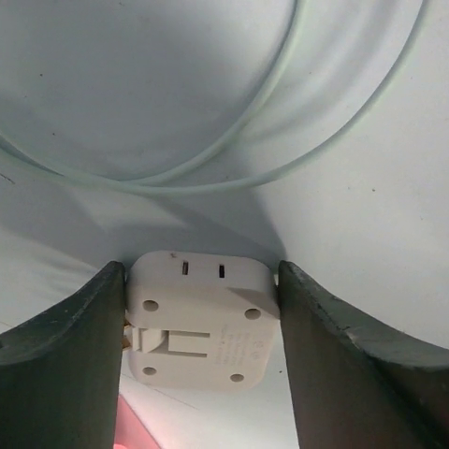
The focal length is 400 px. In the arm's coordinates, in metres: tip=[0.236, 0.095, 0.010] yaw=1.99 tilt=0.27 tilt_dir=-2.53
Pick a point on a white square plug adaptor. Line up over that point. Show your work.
White square plug adaptor: at (202, 306)
Spot straight below the gripper: (205, 272)
Offset right in the image: about 0.000 m
Offset up in the image: about -0.002 m
Image right, in the arm's axes = (cos(yaw), sin(yaw)) = (cos(1.99), sin(1.99)) = (-0.407, 0.913)
Image up, in the arm's axes = (-sin(yaw), cos(yaw)) = (-0.913, -0.407)
Move = offset right * image right + offset up * image up = 0.000 * (-0.407, 0.913) + (-0.002) * (-0.913, -0.407) = (0.002, 0.001) m
New position = tip + move = (0.236, 0.095) + (0.002, 0.001) = (0.238, 0.096) m
Length of the move = sqrt(0.002^2 + 0.001^2) = 0.002 m
Lined up to begin with (within 0.02 m)? 0.002 < 0.02, so yes
